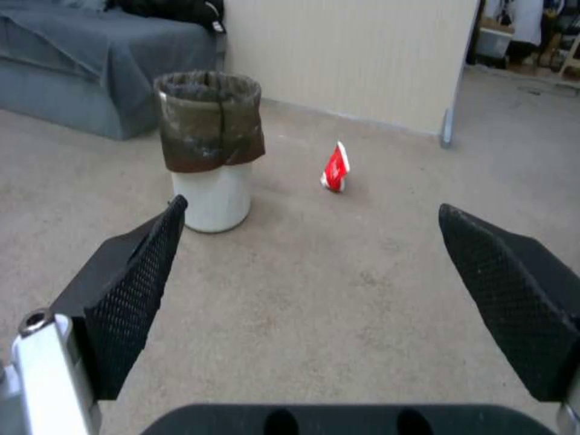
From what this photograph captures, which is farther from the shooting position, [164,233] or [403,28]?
[403,28]

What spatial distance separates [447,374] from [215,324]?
15.87 inches

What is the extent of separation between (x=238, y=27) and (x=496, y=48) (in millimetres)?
3417

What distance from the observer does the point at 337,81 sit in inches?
59.89

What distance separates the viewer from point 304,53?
4.986 ft

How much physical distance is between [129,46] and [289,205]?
689 mm

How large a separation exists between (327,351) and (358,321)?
8.9 centimetres

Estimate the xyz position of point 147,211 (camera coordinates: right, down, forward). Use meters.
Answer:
(-0.383, -0.019, 0.789)

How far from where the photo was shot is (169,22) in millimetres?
1317

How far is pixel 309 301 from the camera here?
595 millimetres

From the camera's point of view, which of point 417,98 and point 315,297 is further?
point 417,98

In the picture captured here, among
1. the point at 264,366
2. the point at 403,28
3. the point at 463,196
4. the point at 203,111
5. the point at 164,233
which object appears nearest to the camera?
the point at 164,233

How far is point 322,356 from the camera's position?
1.655ft

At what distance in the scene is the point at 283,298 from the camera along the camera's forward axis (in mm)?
595

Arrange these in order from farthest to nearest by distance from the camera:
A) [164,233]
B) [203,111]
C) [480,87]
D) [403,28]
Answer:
[480,87]
[403,28]
[203,111]
[164,233]

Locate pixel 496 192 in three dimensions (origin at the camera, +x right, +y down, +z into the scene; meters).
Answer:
(0.738, -0.079, 1.051)

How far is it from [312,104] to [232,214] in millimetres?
1008

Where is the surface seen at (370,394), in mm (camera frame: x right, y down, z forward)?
(123, 202, 460)

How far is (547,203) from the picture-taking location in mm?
1018

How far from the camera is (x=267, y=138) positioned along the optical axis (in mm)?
1225

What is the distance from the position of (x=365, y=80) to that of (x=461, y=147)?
51.5 centimetres

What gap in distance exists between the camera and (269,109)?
153.3 cm

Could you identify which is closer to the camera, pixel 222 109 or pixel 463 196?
pixel 222 109
